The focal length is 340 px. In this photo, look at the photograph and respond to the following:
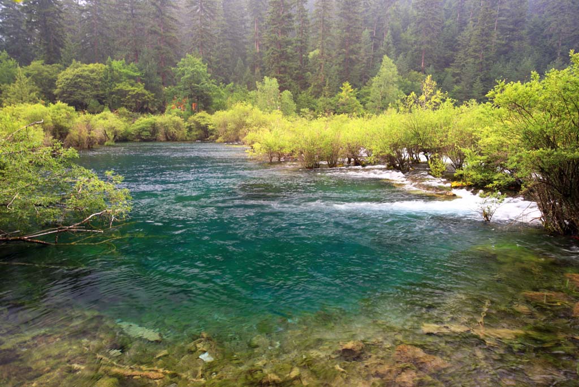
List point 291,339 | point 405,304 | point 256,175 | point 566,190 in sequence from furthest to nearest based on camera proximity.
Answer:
point 256,175 > point 566,190 > point 405,304 > point 291,339

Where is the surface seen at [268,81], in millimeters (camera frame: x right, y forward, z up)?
(-4577, 74375, 24890)

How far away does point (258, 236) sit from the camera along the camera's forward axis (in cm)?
1170

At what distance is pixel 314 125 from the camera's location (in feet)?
92.6

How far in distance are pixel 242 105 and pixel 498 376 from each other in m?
66.5

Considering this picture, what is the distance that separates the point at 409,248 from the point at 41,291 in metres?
9.80

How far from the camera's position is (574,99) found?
29.7 ft

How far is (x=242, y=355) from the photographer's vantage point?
5508 millimetres

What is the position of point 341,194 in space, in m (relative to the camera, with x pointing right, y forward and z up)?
(2.82, 18.09, -0.05)

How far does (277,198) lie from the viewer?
1731cm

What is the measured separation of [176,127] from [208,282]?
67.5 meters

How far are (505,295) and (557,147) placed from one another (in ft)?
16.4

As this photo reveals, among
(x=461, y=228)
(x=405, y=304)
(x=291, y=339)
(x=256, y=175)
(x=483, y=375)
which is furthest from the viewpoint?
(x=256, y=175)

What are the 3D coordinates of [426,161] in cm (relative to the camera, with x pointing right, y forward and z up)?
(1135, 2777, 264)

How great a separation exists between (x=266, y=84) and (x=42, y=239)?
67.9 meters

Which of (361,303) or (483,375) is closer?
(483,375)

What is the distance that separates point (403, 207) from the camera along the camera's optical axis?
15.2 meters

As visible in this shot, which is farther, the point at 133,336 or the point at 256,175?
the point at 256,175

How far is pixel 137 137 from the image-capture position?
2640 inches

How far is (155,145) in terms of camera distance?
2202 inches

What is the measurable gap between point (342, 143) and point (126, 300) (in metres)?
23.5

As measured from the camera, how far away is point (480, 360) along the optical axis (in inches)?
205

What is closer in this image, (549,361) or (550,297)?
(549,361)
